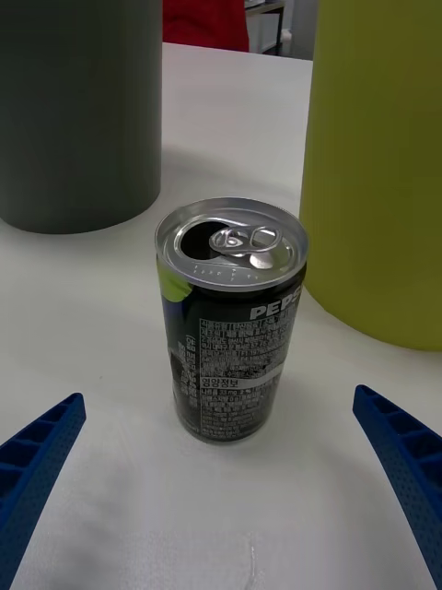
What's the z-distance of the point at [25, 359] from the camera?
~0.206 meters
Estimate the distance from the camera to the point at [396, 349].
~0.219 meters
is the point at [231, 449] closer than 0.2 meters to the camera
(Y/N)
Y
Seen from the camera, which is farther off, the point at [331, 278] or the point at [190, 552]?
The point at [331, 278]
